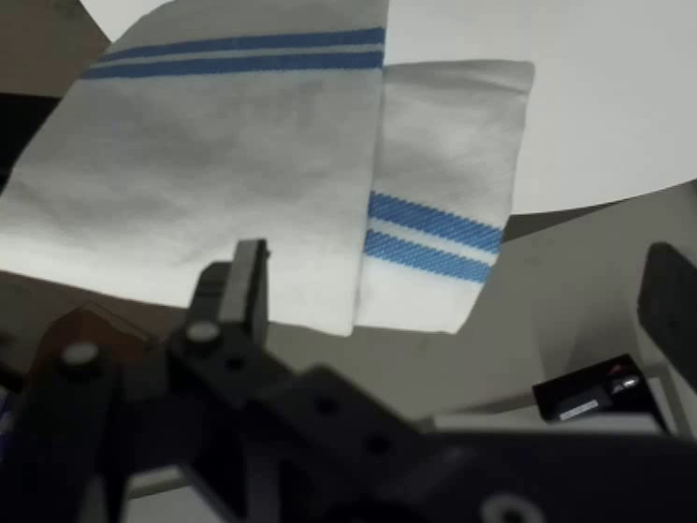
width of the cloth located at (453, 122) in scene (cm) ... 5
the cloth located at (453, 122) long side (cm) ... 11
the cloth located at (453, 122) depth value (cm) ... 26
